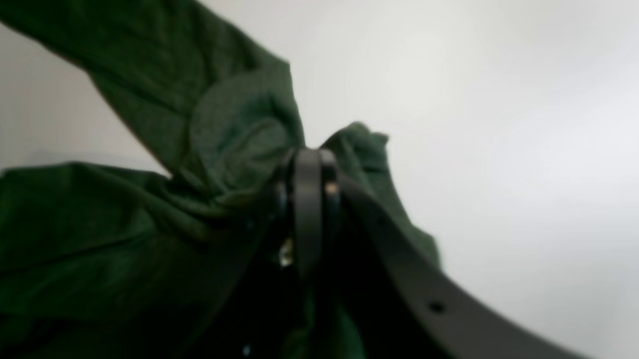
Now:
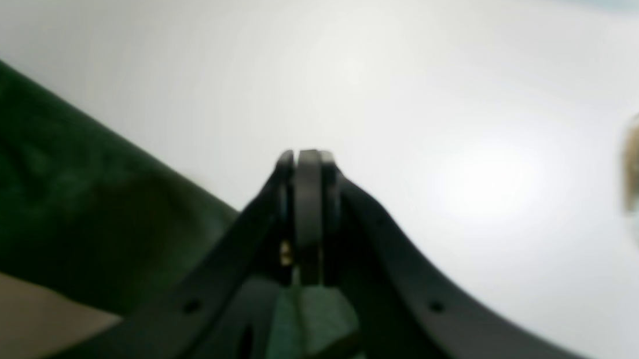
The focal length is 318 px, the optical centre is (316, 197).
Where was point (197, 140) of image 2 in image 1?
out of view
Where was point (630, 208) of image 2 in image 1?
out of view
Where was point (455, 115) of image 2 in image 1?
out of view
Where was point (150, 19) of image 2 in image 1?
out of view
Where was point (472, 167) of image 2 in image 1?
out of view
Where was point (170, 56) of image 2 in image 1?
out of view
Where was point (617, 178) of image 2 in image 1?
out of view
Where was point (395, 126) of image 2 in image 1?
out of view
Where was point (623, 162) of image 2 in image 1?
out of view
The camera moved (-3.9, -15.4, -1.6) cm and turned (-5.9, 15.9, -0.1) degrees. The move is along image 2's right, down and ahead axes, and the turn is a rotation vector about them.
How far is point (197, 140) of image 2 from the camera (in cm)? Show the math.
In image 1: out of view, so can't triangulate
Depth by eye ≈ 18.8 cm
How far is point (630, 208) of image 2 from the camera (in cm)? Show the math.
In image 1: out of view, so can't triangulate
Depth by eye ≈ 21.0 cm
